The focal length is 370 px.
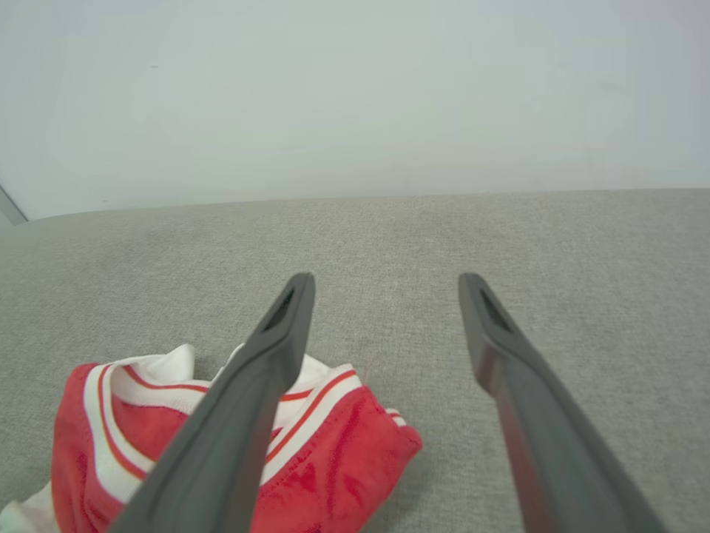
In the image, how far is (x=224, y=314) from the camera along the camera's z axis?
287 mm

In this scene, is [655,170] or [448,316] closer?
[448,316]

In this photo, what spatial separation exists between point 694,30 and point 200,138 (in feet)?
2.34

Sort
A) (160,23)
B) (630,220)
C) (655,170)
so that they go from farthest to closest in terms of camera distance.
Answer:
(160,23) > (655,170) > (630,220)

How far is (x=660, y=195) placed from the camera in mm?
342

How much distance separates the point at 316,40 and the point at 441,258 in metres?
0.38

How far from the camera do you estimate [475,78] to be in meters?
0.47

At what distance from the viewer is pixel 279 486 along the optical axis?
0.515 ft

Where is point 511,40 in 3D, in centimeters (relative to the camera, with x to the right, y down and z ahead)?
(19.8, -28.7, 43.4)

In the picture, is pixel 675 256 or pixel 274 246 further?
pixel 274 246

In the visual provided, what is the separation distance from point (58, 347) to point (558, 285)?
385 millimetres

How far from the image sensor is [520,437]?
6.4 centimetres

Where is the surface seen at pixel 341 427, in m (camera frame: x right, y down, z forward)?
(-0.006, 0.072, 0.164)

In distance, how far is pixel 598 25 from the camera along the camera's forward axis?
40.1 centimetres

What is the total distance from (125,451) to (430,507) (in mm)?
155

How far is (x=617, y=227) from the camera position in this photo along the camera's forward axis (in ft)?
0.98

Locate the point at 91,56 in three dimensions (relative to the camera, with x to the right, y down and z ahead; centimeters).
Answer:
(-42.4, -33.7, 58.4)

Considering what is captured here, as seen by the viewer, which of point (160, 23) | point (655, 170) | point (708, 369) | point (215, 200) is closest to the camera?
point (708, 369)

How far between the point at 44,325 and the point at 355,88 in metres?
0.45

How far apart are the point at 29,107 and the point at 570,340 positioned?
932 millimetres

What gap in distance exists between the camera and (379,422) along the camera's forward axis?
0.16 meters

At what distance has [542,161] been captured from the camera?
0.51 meters

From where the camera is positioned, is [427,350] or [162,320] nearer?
[427,350]
